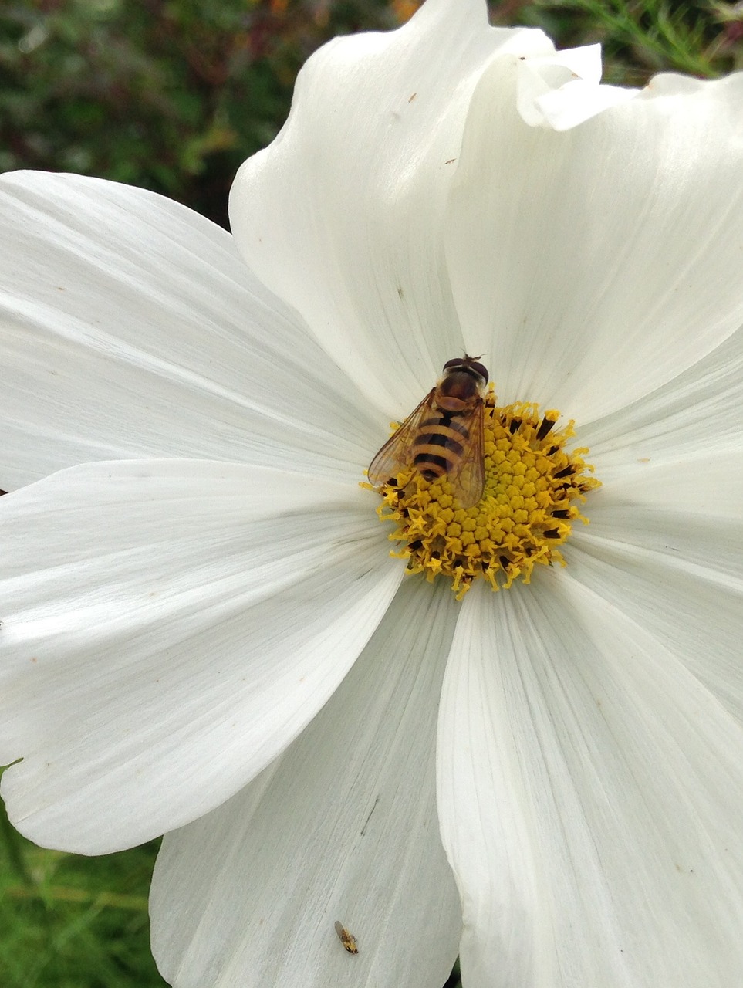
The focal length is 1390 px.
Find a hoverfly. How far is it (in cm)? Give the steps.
Pixel: (442, 434)
Opposite edges: (379, 486), (481, 363)
Apparent size = √((481 - 379)² + (486 - 363)²) = 160 px
Physical size ≈ 1.2 cm
Distance from the camera = focal length × physical size / apparent size = 1390 × 1.2 / 160 = 10.4 cm
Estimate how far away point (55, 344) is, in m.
0.10
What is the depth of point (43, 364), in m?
0.10
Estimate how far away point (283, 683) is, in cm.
9.9
